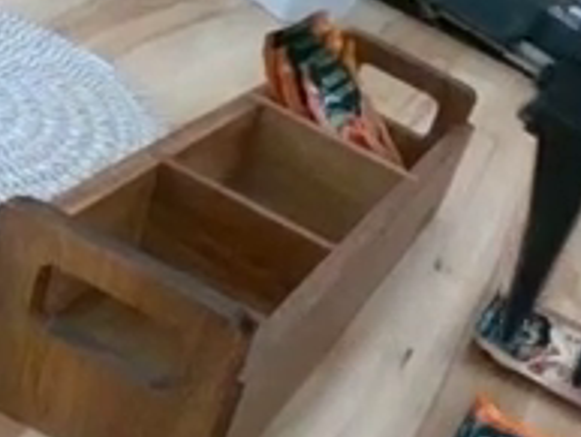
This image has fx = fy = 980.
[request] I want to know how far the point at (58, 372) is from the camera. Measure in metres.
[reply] 0.279 metres from the camera.
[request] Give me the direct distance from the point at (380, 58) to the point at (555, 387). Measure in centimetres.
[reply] Looks like 16.8 centimetres.
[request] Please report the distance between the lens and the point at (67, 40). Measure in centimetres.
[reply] That's 51.5 centimetres.
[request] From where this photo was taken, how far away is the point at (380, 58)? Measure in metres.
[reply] Close to 0.449 metres.
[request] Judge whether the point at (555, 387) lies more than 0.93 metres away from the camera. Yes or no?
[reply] no
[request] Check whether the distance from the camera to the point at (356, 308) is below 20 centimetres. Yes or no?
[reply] no
